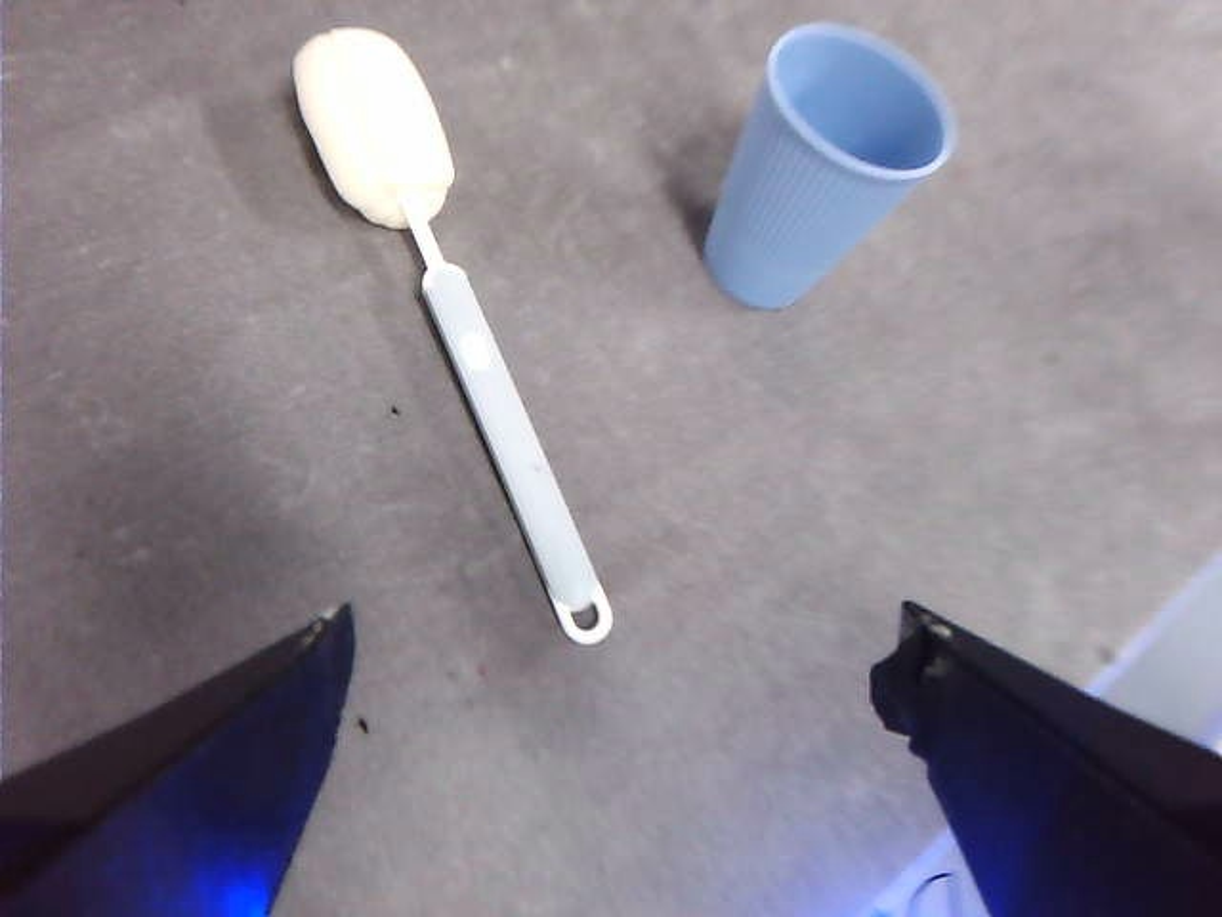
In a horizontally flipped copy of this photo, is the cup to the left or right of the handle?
left
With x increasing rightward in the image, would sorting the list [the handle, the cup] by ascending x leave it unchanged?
yes
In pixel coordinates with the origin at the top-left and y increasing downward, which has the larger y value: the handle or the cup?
the handle
